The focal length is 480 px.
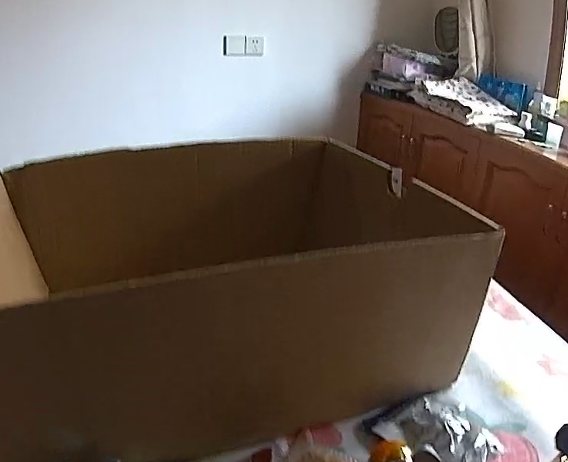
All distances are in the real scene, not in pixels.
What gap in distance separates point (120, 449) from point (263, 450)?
0.261 ft

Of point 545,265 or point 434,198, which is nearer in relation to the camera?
point 434,198

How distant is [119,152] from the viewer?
0.385 metres

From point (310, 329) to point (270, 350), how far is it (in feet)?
0.073

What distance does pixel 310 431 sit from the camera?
269 mm

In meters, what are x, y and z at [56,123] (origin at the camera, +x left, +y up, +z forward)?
(0.879, 0.469, 1.714)

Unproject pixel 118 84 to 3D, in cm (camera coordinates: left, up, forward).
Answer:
(63.8, 61.3, 177.1)

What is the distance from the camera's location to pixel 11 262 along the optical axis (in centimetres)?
29.9

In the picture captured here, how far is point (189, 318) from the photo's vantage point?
19.8 centimetres

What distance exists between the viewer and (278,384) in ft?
0.788

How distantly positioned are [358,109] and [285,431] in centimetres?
215.3

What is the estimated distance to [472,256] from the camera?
0.862 feet

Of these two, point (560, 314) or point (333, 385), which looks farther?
point (560, 314)

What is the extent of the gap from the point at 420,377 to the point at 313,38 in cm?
198.4

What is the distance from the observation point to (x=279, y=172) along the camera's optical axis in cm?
45.2

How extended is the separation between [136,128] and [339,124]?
3.087 ft

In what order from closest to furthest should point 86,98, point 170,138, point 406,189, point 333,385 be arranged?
point 333,385
point 406,189
point 86,98
point 170,138

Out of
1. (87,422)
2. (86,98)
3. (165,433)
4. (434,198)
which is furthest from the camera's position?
(86,98)

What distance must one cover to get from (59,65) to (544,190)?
1.768 meters

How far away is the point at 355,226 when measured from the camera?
1.363 ft

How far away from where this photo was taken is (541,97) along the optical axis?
1653 mm

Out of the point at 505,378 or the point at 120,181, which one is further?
the point at 120,181

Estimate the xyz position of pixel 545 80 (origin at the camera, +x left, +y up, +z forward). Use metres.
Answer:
(-1.058, 0.676, 1.687)
